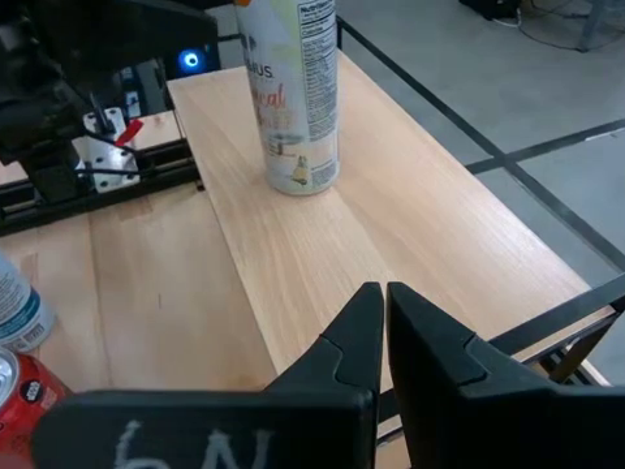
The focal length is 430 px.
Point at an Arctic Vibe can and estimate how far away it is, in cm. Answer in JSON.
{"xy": [288, 26], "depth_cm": 23.2}
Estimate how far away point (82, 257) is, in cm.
46.1
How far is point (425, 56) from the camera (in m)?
2.707
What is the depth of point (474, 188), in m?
0.325
